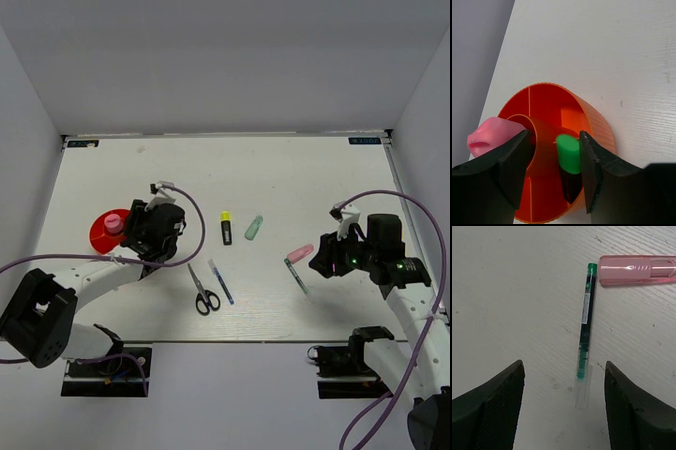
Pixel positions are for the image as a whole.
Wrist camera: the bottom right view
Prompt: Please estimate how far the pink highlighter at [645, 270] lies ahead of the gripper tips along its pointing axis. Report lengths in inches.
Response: approximately 4.7 inches

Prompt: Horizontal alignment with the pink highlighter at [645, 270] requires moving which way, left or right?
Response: right

